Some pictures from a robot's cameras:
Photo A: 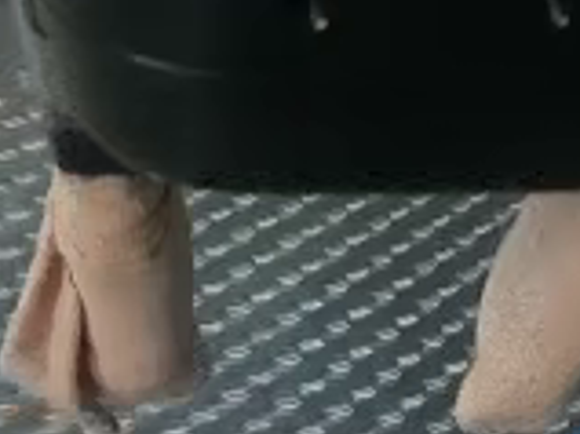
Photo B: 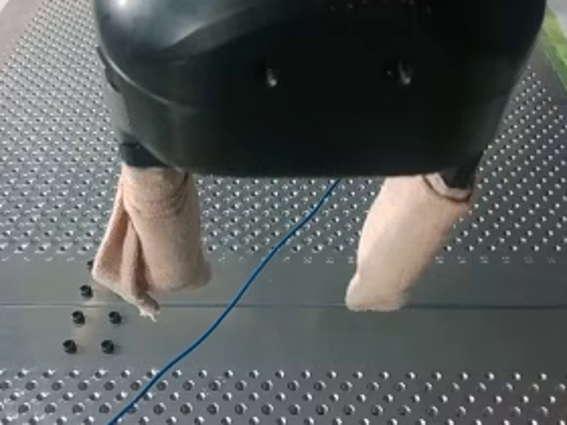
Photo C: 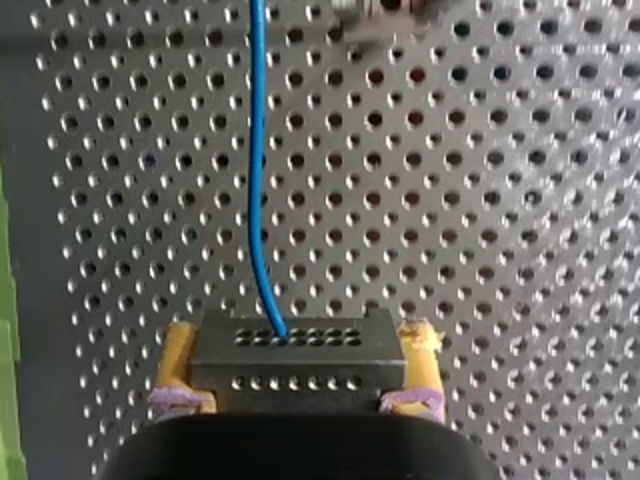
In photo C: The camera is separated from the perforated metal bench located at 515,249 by 31.4 centimeters.
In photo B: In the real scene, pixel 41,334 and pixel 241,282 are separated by 17.6 centimeters, point to point.
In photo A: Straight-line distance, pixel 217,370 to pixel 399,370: 7.4 centimeters.
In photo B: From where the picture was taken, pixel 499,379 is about 48.3 centimeters away.
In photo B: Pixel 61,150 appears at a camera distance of 69.5 centimeters.
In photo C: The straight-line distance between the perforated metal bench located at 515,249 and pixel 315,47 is 14.3 centimeters.
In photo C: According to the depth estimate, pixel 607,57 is 28.7 centimeters from the camera.
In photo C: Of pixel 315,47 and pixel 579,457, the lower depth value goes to pixel 315,47.
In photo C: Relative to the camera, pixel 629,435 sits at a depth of 33.2 centimeters.
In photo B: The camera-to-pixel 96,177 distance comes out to 66.0 centimeters.
